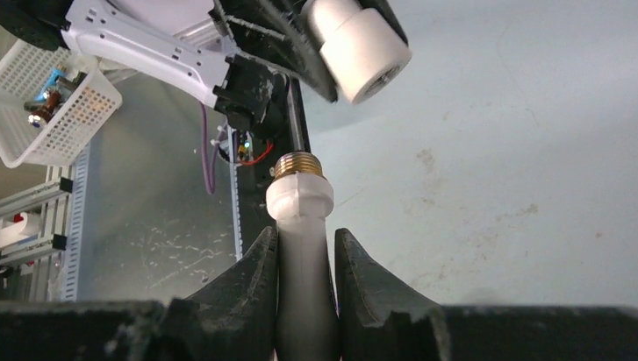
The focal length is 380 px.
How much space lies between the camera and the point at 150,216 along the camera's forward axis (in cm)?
66.5

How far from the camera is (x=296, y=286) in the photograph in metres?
0.121

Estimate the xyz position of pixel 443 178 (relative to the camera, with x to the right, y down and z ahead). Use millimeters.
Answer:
(168, -3, 516)

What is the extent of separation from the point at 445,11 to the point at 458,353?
66.7 cm

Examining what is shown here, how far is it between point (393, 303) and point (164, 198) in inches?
26.00

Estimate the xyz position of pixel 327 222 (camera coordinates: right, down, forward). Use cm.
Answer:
(1.2, 6.1, 55.3)

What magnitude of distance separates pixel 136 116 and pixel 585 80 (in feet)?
2.543

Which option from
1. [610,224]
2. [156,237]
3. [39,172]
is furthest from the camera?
[39,172]

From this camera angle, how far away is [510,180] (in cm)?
48.6

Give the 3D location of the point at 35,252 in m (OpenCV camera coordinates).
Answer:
(-0.548, 0.140, 0.707)

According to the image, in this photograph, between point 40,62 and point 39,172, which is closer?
point 39,172

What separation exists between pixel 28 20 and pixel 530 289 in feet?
2.126

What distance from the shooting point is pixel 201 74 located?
0.490 m

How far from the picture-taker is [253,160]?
62.3cm

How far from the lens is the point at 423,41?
0.602 m

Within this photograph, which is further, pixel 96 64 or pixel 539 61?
pixel 96 64

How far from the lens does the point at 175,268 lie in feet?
1.996

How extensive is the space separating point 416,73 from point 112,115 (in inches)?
24.78

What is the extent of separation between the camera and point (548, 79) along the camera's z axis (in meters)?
0.514

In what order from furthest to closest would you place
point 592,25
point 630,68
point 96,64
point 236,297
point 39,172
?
point 39,172
point 96,64
point 592,25
point 630,68
point 236,297

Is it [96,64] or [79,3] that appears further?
[96,64]

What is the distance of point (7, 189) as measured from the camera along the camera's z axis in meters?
1.616

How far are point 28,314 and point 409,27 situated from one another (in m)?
0.664
